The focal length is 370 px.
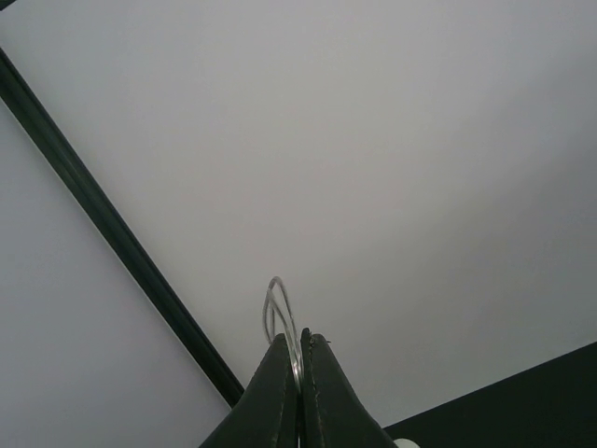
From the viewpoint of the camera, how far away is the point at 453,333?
670 millimetres

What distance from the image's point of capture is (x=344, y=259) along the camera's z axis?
0.625 meters

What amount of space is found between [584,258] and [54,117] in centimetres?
89.5

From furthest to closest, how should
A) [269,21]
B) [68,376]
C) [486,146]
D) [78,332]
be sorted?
[486,146], [269,21], [78,332], [68,376]

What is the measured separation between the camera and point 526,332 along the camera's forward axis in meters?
0.669

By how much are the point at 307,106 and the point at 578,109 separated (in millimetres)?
412

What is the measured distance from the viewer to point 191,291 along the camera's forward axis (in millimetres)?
645

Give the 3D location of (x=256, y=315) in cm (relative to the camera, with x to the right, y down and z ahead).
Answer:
(-7.9, 16.1, 66.0)

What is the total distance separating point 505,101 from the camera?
1.789 ft

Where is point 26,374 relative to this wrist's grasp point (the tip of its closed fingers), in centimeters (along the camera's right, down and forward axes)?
(-27.7, 11.7, 27.0)

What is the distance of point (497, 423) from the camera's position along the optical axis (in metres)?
0.635

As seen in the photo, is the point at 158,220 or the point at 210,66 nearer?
the point at 210,66

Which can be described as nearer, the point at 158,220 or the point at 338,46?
the point at 338,46

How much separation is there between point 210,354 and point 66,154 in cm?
40.3

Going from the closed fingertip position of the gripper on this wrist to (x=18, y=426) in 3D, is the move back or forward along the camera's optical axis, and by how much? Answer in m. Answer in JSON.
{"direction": "forward", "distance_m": 0.242}

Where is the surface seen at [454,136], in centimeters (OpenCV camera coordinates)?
(23.9, -13.8, 56.1)

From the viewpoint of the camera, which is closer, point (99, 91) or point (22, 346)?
point (22, 346)

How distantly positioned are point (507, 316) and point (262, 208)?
0.484 metres

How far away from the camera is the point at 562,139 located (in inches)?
22.16

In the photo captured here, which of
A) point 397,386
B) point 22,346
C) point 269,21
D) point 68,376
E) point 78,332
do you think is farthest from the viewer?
point 397,386

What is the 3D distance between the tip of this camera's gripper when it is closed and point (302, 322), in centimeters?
58.5

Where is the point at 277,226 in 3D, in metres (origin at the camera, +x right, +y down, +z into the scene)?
(-0.037, 0.000, 0.606)

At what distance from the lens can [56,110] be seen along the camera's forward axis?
21.58 inches

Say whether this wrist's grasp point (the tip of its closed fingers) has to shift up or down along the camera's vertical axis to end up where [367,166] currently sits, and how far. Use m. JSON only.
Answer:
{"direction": "up", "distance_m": 0.127}

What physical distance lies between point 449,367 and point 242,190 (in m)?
0.509

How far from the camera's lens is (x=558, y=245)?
2.024 ft

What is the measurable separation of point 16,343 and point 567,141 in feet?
2.548
